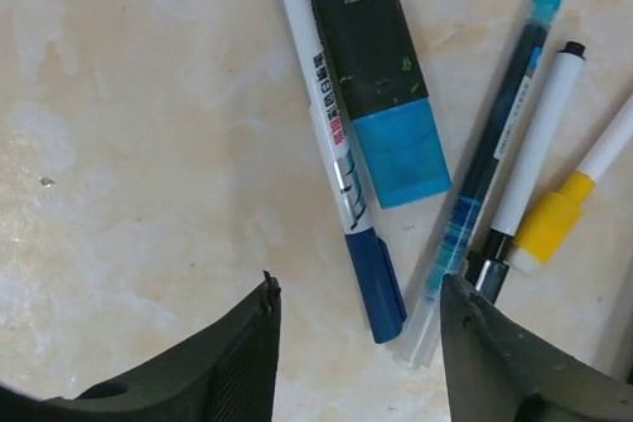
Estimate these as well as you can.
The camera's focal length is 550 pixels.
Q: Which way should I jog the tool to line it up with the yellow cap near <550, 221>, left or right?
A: Right
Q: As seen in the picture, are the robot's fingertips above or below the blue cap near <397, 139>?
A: Below
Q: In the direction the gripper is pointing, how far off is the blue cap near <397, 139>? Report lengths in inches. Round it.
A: About 2 inches
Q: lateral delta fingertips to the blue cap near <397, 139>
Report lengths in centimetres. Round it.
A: Right by 1 centimetre
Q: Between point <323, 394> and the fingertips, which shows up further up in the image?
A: The fingertips
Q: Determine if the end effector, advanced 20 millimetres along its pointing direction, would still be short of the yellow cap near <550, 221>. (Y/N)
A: Y
